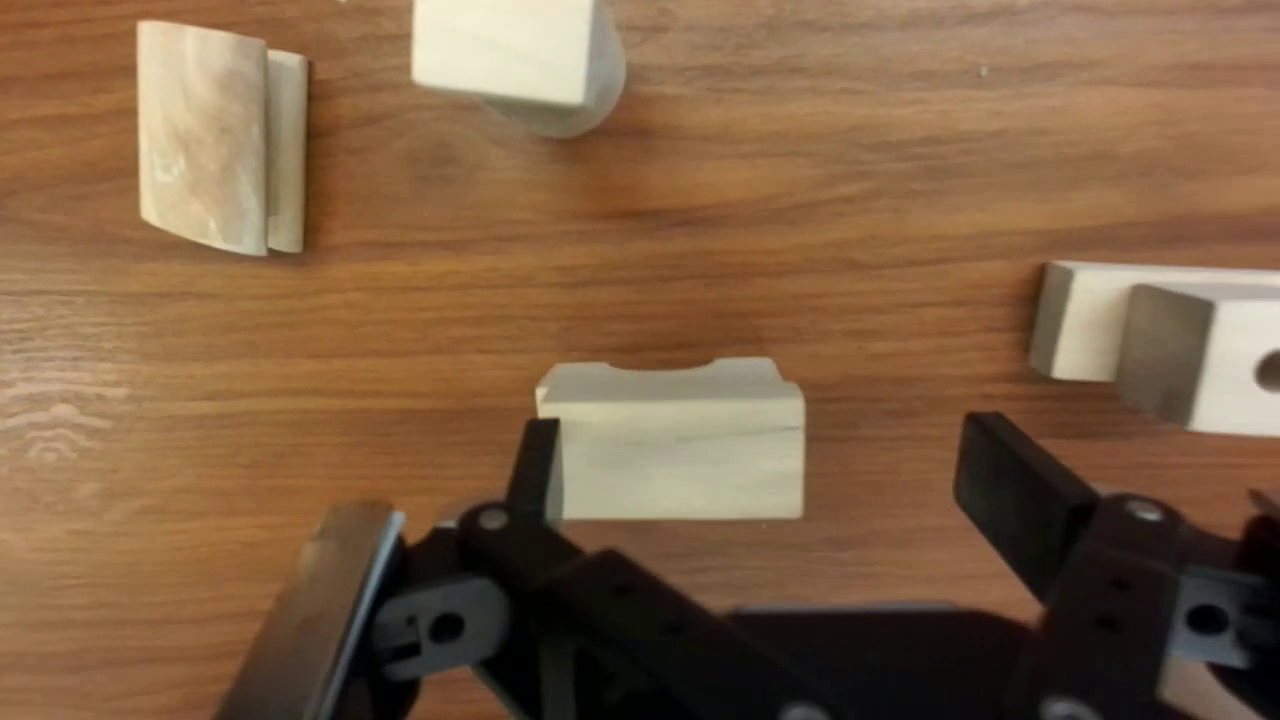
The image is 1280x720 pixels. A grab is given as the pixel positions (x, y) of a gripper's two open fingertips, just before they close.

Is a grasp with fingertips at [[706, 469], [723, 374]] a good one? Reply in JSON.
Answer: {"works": false, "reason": "too_narrow"}

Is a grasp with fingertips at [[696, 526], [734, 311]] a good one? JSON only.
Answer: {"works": true}

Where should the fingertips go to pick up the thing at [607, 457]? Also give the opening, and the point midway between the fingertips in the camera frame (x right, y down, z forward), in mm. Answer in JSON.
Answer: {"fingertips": [[688, 294], [698, 546]], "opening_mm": 72, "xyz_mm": [14, 17, 199]}

